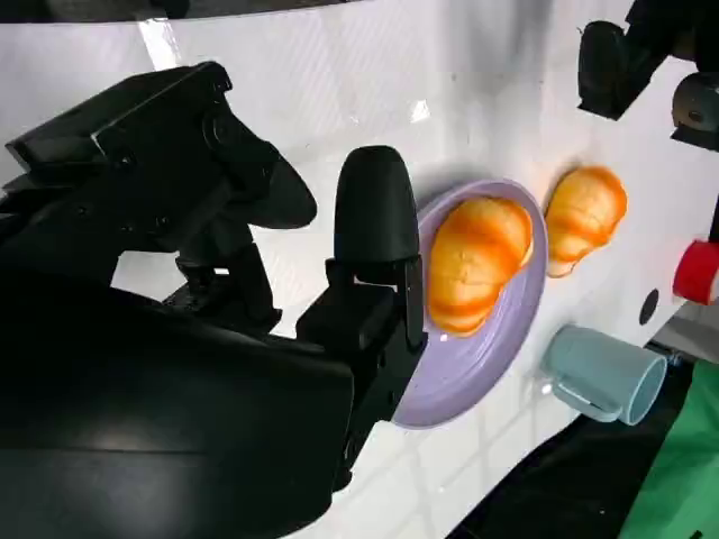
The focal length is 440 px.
<question>The surface at 416,510 is less than 31cm from camera, true?
[a] No [b] Yes</question>
<answer>a</answer>
<question>51cm — is the surface at 325,64 closer than that to the camera?
[a] No [b] Yes</question>
<answer>b</answer>
<question>Could you work out the distance between the surface at 317,30 and the surface at 416,510?
[a] 73.5cm [b] 40.8cm</question>
<answer>b</answer>
<question>What is the distance between the camera and the surface at 524,303?
[a] 59.6cm [b] 38.3cm</question>
<answer>b</answer>
